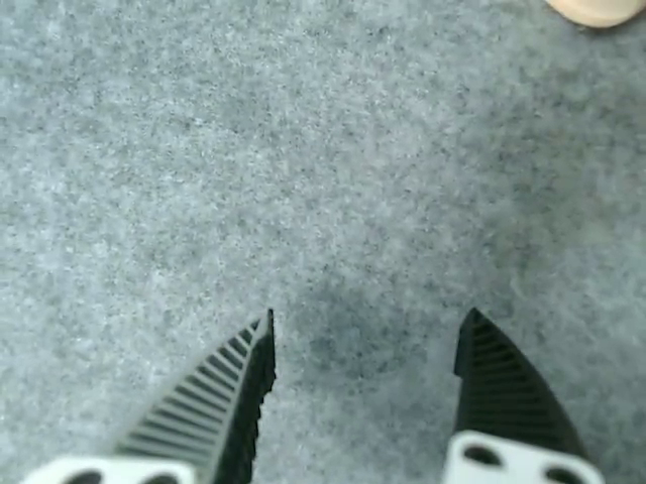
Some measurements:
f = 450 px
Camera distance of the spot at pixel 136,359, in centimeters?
13.8
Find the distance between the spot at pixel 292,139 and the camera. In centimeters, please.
14.1
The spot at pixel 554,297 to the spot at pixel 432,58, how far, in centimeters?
8.2
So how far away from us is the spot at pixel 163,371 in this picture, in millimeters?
138
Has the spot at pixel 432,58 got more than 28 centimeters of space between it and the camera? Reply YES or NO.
NO
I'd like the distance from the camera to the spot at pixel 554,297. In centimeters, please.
13.8
